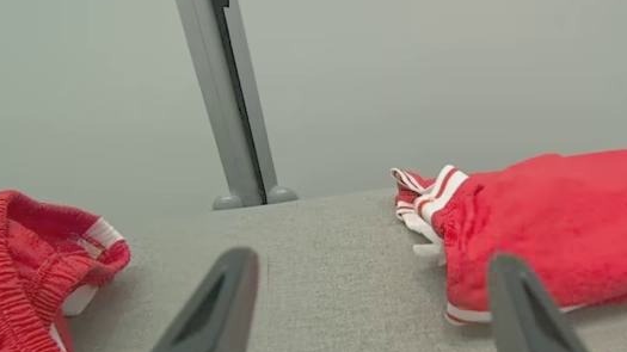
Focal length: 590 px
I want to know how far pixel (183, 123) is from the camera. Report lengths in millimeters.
734 millimeters
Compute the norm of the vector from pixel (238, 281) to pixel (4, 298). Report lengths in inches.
8.0 inches
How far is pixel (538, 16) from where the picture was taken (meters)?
0.654 meters
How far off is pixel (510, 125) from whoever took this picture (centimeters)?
70.9 centimeters
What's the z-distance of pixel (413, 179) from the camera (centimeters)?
40.0 centimeters
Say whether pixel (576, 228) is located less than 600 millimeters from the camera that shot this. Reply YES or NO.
YES
